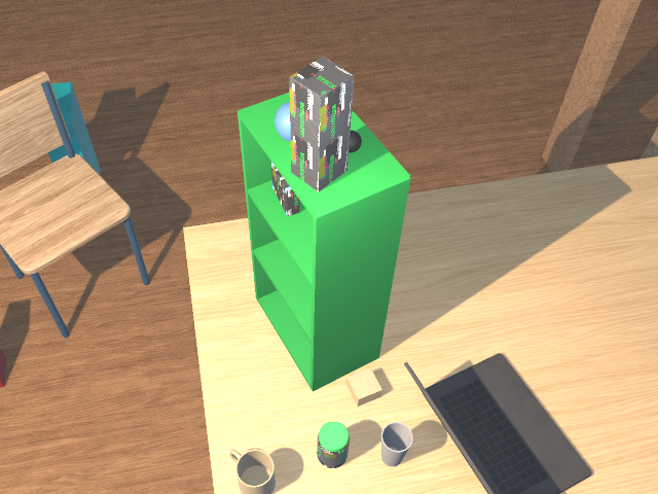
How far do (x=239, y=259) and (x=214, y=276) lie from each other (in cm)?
8.4

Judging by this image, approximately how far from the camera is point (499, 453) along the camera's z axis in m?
1.556

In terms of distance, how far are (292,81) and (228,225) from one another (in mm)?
956

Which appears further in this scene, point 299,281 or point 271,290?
point 271,290

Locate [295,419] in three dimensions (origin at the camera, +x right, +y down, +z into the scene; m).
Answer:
(-0.078, 0.400, 1.602)

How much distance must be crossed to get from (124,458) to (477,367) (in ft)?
4.507

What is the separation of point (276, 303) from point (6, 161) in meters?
1.328

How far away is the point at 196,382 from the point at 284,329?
3.259 feet

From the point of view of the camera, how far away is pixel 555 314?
5.916 ft

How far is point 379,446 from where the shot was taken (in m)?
1.570

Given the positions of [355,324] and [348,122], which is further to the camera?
[355,324]

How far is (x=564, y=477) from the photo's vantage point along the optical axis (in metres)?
1.529

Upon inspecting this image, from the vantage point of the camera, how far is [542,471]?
1534 mm

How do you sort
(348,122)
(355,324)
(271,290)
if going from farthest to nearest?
(271,290)
(355,324)
(348,122)

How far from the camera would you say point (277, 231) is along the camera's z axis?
139.4 cm

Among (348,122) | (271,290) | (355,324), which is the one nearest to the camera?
(348,122)

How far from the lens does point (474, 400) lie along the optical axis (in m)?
1.632

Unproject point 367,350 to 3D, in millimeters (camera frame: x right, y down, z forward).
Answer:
(91, 244, 1638)

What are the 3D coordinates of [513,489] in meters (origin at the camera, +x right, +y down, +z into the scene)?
(0.398, 0.523, 1.508)

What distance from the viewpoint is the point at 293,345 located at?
170.9 cm

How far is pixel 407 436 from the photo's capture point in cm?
149.5

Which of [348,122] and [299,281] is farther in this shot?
[299,281]

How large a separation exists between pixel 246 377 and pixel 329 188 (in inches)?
26.13
